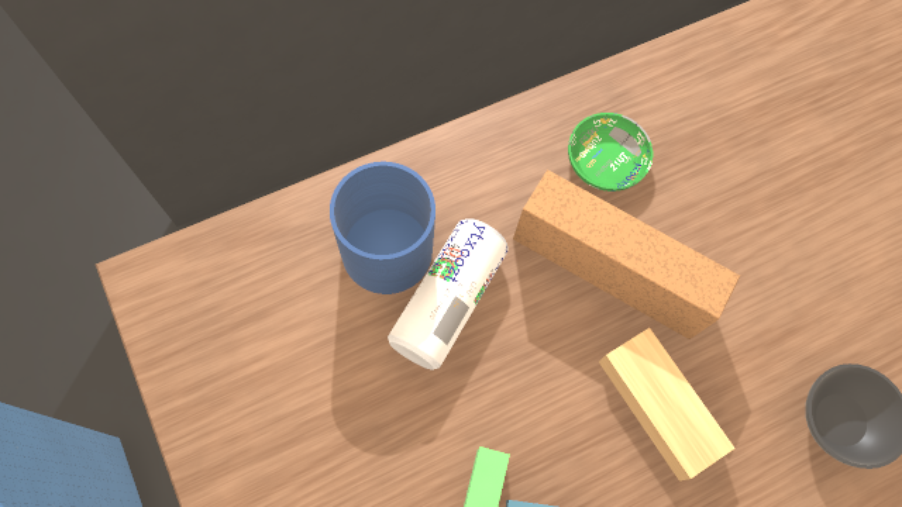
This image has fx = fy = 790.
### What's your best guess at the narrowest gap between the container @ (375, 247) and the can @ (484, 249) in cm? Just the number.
0.5

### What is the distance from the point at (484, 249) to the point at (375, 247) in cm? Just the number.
11.0

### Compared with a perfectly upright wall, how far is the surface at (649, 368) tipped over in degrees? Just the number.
90

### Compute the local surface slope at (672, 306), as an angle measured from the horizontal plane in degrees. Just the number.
90

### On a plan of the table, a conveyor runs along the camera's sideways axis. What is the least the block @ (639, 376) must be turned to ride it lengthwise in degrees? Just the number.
58

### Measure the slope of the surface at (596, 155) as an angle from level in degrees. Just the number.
0

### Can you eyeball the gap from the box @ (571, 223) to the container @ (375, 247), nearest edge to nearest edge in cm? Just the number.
7.7

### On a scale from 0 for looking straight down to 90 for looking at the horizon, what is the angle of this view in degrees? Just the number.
19

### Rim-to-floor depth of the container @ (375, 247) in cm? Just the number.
9.6

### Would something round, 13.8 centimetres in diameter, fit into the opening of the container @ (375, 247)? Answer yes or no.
No.

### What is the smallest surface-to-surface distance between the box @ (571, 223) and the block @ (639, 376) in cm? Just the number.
2.0

